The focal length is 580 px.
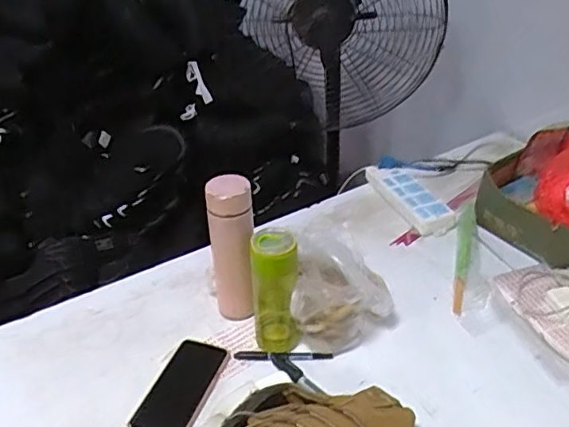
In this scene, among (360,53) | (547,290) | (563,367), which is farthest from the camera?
(360,53)

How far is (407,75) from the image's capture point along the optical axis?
1554mm

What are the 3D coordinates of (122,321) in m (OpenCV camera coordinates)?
(-0.267, 0.177, 0.955)

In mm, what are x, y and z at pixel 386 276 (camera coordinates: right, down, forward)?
(178, 111, 1015)

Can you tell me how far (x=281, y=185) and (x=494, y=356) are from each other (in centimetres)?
130.7

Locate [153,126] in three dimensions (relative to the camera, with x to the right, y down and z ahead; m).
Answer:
(-0.433, -0.288, 1.917)

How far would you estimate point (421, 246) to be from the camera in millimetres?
1094

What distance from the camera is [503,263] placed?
1033 millimetres

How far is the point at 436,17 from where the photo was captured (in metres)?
1.42

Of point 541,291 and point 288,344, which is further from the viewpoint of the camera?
point 541,291

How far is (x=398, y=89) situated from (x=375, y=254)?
677 millimetres

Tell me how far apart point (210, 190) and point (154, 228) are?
101.2cm

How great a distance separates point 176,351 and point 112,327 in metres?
0.13

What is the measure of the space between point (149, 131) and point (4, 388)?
119.5cm

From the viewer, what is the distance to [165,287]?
1.01m

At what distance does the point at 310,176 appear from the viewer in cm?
211.2

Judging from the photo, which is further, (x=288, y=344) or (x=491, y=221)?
(x=491, y=221)

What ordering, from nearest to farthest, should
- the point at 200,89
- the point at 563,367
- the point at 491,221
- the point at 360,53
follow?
the point at 563,367
the point at 491,221
the point at 360,53
the point at 200,89

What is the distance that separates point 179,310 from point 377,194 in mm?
494

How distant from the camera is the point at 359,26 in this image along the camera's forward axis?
1436 millimetres

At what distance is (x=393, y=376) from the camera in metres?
0.84

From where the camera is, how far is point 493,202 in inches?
43.77

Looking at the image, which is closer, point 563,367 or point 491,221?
point 563,367
